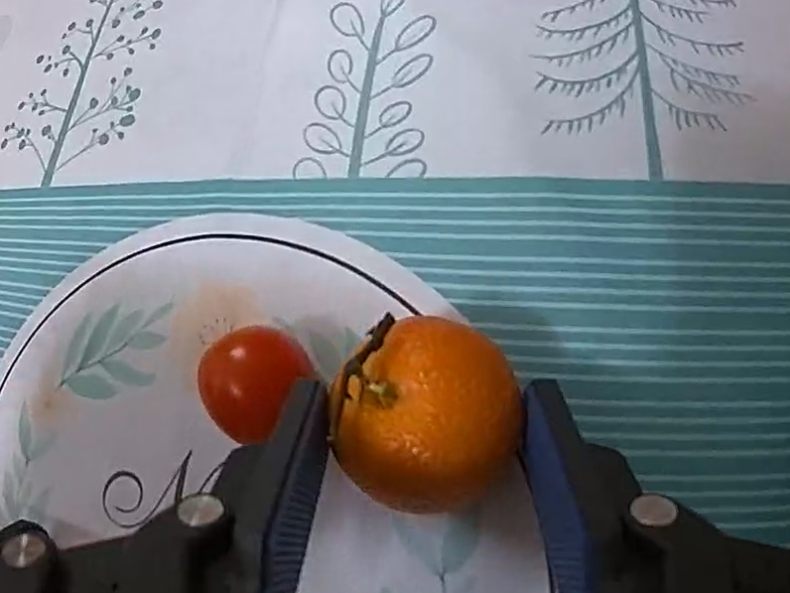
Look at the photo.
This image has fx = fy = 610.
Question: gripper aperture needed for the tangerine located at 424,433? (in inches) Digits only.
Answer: 1.3

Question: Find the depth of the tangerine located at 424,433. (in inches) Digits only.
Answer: 4.1

